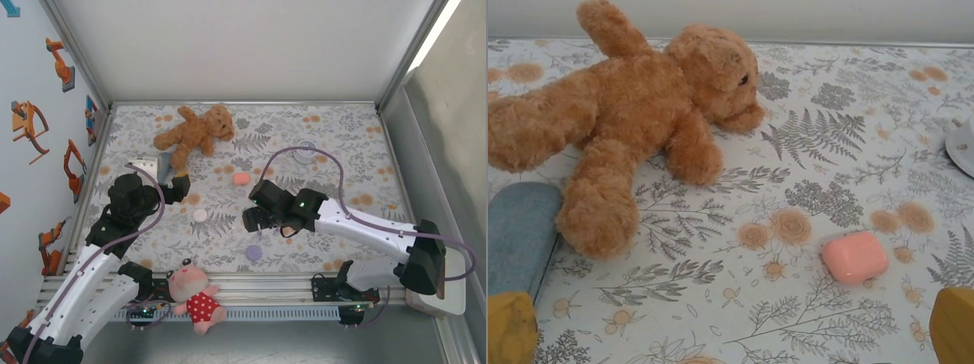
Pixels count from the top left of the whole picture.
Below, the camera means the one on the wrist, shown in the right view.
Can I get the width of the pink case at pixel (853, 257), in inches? 1.6 inches
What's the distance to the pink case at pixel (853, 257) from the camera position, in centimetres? 37.1 centimetres
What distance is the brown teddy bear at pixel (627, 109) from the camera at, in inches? 15.0 inches
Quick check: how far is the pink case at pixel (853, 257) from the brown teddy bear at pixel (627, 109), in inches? 9.8 inches
